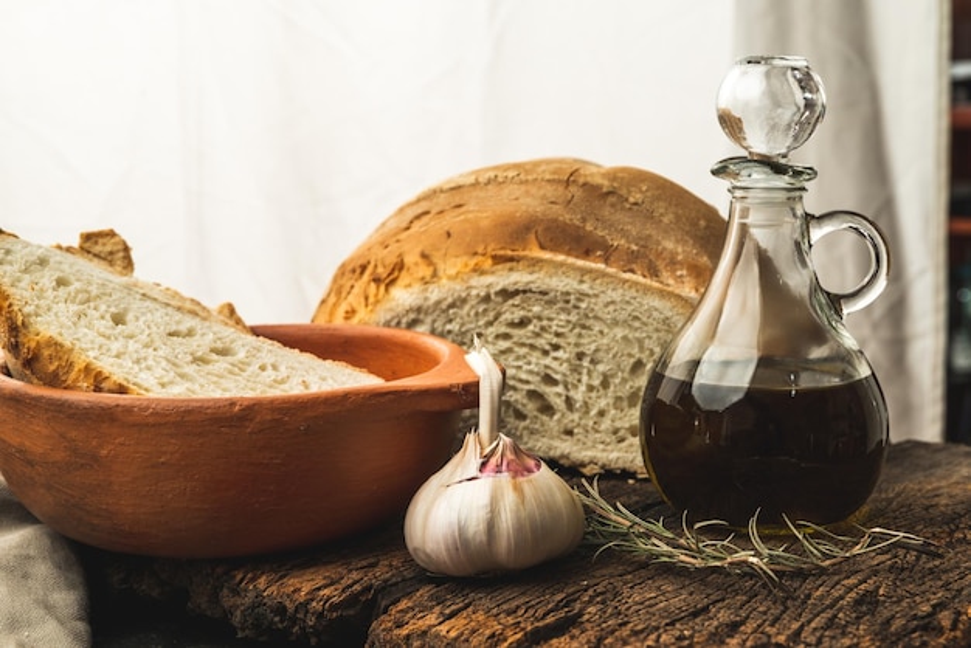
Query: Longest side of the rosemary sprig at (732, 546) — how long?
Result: 12.2 cm.
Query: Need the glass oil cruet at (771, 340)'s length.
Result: 16.7 cm.
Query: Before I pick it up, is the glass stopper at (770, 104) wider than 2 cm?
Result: Yes.
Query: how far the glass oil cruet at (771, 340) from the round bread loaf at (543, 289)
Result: 13.7 cm.
